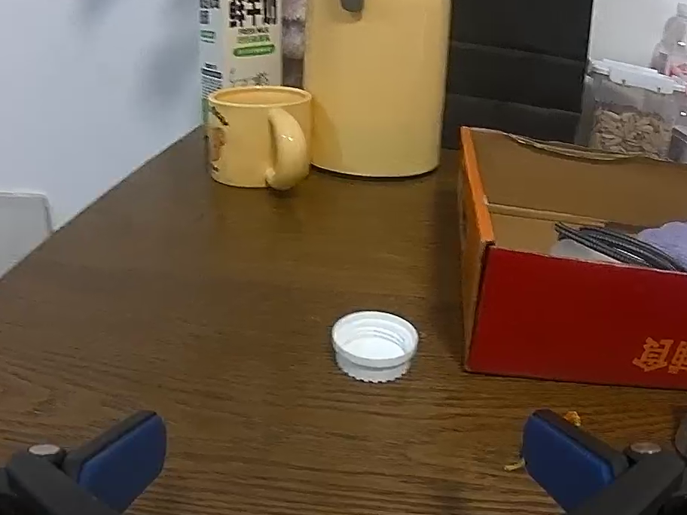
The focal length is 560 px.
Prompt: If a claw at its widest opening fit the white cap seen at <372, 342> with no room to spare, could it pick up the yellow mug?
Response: no

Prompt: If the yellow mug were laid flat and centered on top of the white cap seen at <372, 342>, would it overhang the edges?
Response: yes

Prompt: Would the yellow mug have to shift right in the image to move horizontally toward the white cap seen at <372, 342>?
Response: yes

